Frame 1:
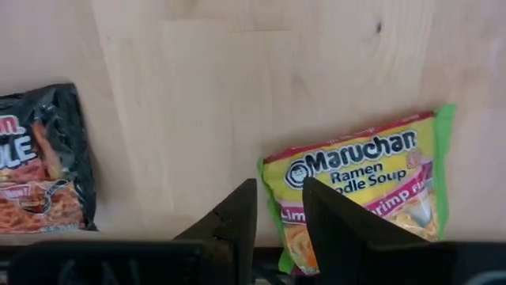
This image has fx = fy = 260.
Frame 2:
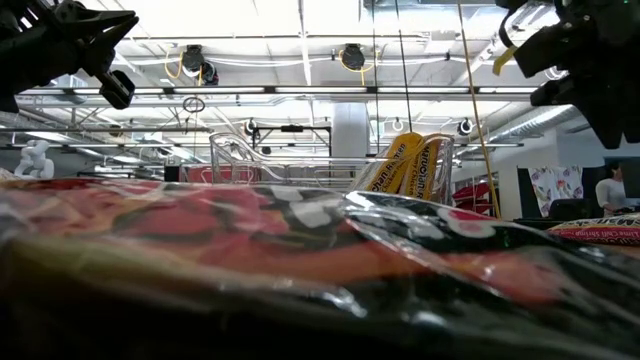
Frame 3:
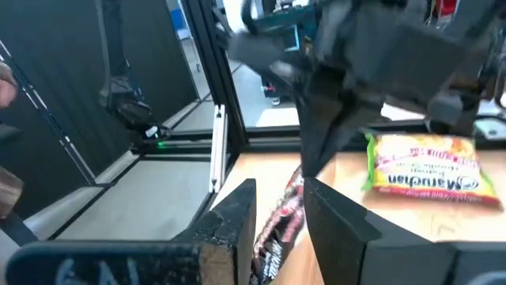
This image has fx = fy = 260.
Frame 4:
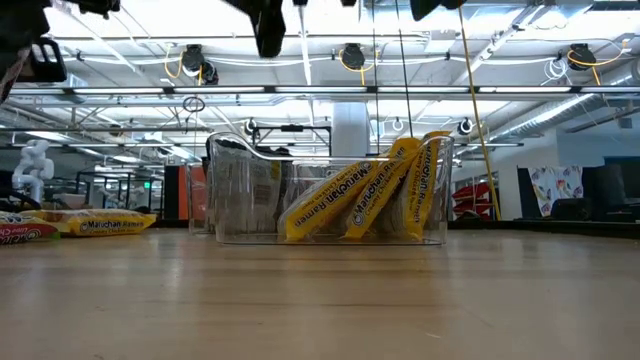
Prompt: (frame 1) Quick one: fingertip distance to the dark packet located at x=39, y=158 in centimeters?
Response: The gap is 19.4 cm.

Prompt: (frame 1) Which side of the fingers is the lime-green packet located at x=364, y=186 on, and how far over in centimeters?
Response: 6.9 cm to the right to line up with the lime-green packet located at x=364, y=186.

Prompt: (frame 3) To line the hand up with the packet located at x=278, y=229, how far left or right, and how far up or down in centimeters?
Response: 1.4 cm to the right and 11.0 cm down.

